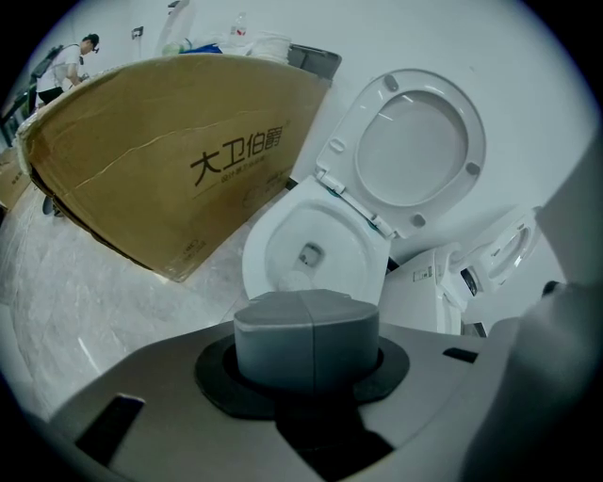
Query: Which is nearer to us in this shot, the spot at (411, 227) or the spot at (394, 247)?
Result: Should be the spot at (411, 227).
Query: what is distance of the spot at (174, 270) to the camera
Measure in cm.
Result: Its depth is about 39.3 cm.
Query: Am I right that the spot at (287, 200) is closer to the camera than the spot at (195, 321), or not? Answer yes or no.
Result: Yes
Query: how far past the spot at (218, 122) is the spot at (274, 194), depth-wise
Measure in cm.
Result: Around 59.9 cm deeper.
